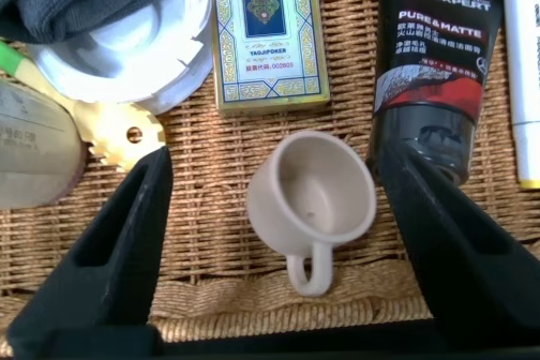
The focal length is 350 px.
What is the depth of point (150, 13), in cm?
18.9
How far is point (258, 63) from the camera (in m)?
0.19
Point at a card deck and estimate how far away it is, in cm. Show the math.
Position in the image: (267, 39)
Opposite edges: (212, 45), (322, 36)
Apparent span = sqrt((322 - 212)**2 + (45 - 36)**2) = 110 px
True span ~ 6.1 cm
Distance = focal length * true span / apparent span = 350 * 6.1 / 110 = 19.4 cm
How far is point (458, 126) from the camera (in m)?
0.16
